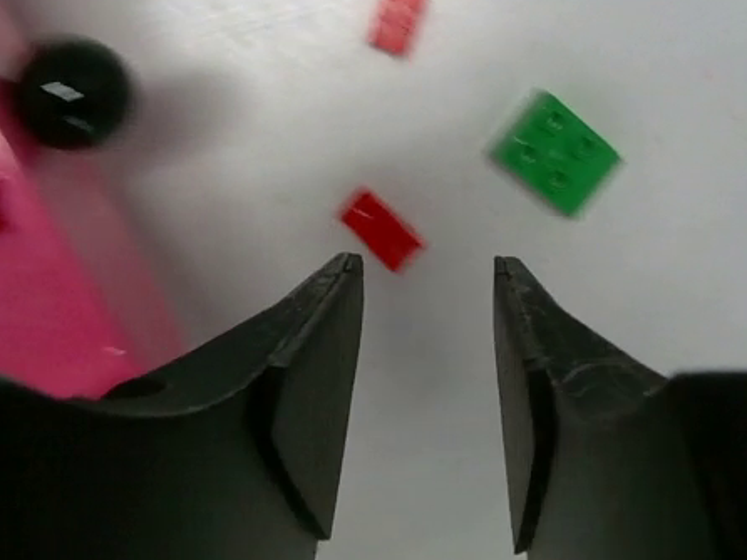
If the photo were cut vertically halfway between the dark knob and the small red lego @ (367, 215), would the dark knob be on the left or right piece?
Left.
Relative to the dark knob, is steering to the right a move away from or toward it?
Away from.
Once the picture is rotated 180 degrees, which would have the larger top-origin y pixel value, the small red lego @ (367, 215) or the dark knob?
The dark knob.
